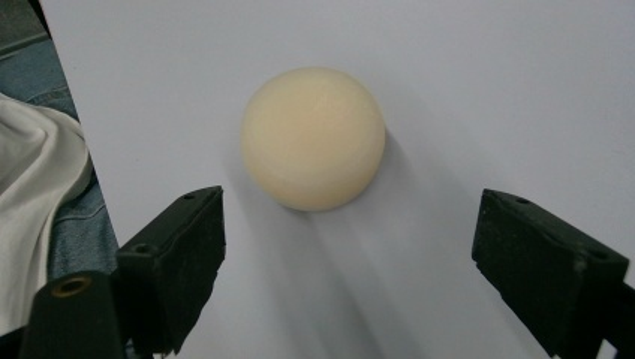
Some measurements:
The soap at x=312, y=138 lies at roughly 0.132m from the camera.
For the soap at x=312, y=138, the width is 0.066m.
